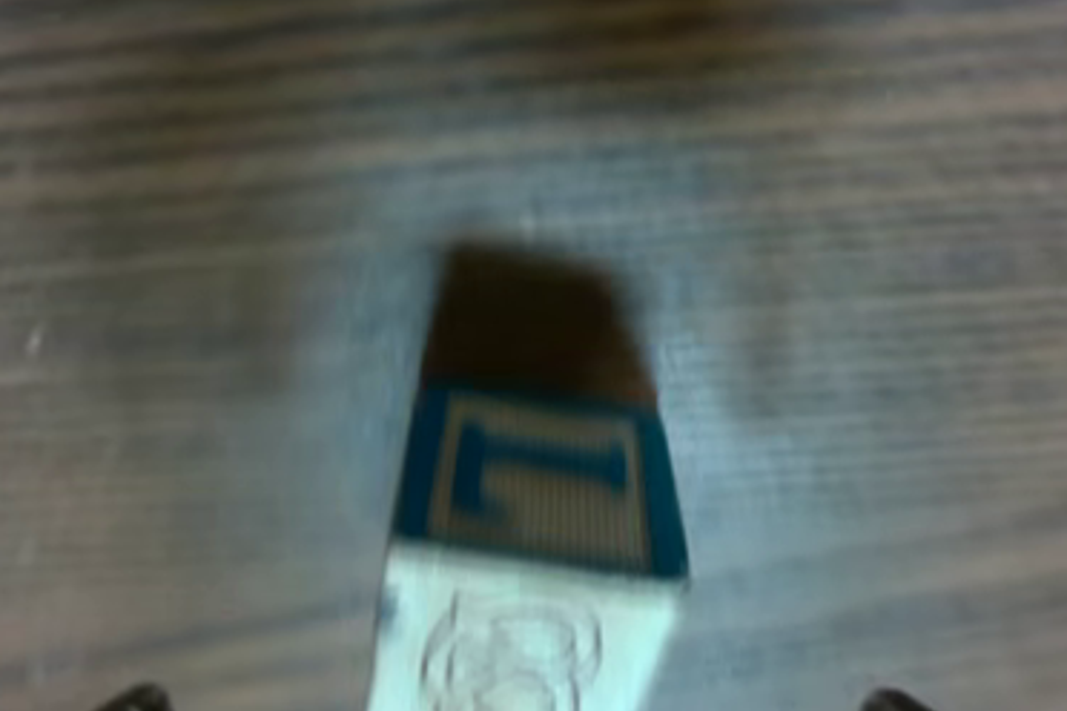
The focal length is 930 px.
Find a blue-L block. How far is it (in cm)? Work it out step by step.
Position in the image: (534, 471)
Edge pixels: (409, 455), (675, 498)
Apparent span = sqrt((675 - 409)^2 + (498 - 455)^2) = 269 px
Actual span ≈ 2.8 cm
Distance = focal length * actual span / apparent span = 930 * 2.8 / 269 = 9.7 cm
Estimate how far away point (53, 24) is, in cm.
8.8
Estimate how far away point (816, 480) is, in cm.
11.6
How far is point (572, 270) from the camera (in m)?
0.101
